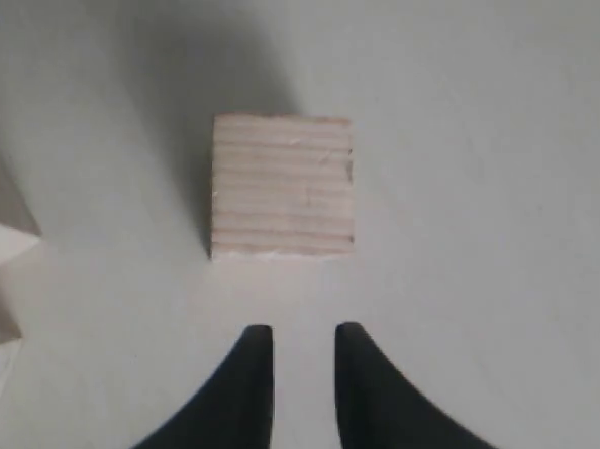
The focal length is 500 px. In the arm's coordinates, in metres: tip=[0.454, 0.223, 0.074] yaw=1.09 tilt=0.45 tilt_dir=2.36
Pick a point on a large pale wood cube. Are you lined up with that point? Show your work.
Large pale wood cube: pixel (7, 227)
Where the gripper would land: (265, 316)
Offset right in the image ~ -0.090 m
Offset up in the image ~ 0.033 m
Image right, in the arm's axes = (cos(yaw), sin(yaw)) = (cos(1.09), sin(1.09)) = (0.462, 0.887)
Image up, in the arm's axes = (-sin(yaw), cos(yaw)) = (-0.887, 0.462)
Move = offset right * image right + offset up * image up = -0.090 * (0.462, 0.887) + 0.033 * (-0.887, 0.462) = (-0.071, -0.065) m
Target = tip + move = (0.454, 0.223) + (-0.071, -0.065) = (0.383, 0.158) m
Distance to move = sqrt((-0.071)**2 + (-0.065)**2) = 0.096 m
Lined up (within 0.02 m)? 0.096 >= 0.02, so no
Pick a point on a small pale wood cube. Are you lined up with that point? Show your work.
Small pale wood cube: pixel (283, 187)
Where the gripper would land: (265, 316)
Offset right in the image ~ 0.000 m
Offset up in the image ~ 0.050 m
Image right, in the arm's axes = (cos(yaw), sin(yaw)) = (cos(1.09), sin(1.09)) = (0.462, 0.887)
Image up, in the arm's axes = (-sin(yaw), cos(yaw)) = (-0.887, 0.462)
Move = offset right * image right + offset up * image up = 0.000 * (0.462, 0.887) + 0.050 * (-0.887, 0.462) = (-0.044, 0.023) m
Target = tip + move = (0.454, 0.223) + (-0.044, 0.023) = (0.410, 0.246) m
Distance to move = sqrt((-0.044)**2 + 0.023**2) = 0.050 m
Lined up (within 0.02 m)? 0.050 >= 0.02, so no
